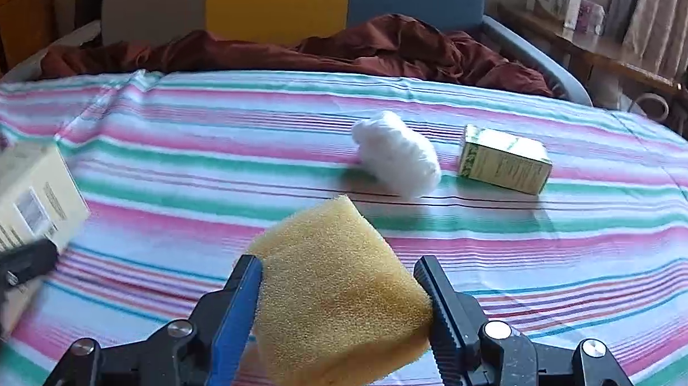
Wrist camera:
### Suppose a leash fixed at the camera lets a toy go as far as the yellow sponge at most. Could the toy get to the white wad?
no

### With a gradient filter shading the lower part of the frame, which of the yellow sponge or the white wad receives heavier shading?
the yellow sponge

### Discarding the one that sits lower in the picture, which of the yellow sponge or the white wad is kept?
the white wad

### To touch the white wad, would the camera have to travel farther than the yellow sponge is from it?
yes

